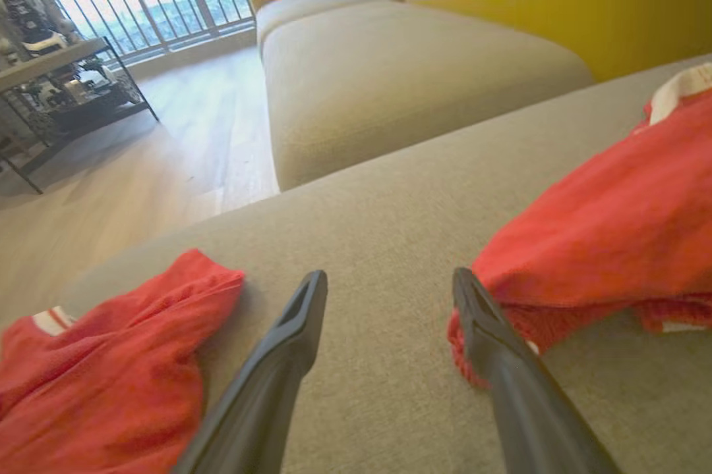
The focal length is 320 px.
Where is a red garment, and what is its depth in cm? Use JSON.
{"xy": [667, 232], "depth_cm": 11.3}
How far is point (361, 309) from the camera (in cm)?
19.0
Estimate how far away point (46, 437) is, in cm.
12.1
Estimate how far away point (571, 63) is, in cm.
54.1
